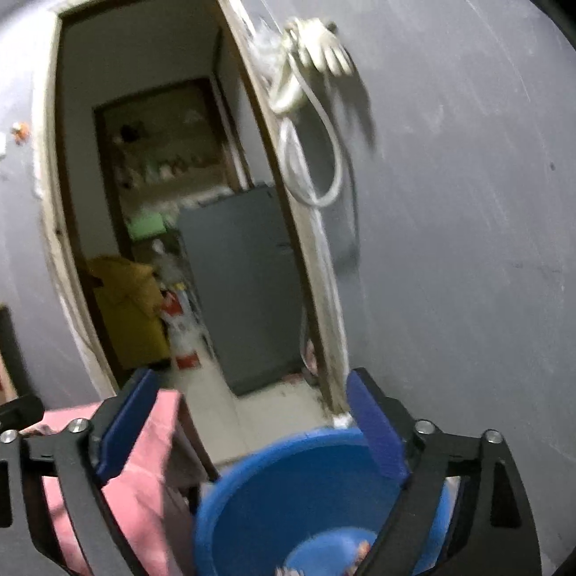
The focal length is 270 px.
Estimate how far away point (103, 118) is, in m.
1.579
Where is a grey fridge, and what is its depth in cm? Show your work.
Pixel: (234, 240)
Edges: (223, 198), (274, 382)
Span in pixels = √((274 - 223)² + (382 - 198)²) = 191 px
True span ≈ 82.3 cm
Distance = focal length × true span / span in pixels = 270 × 82.3 / 191 = 116.3 cm
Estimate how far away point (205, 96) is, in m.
1.686
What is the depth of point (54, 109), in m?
0.577
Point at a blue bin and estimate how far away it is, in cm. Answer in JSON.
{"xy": [318, 483], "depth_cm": 32.7}
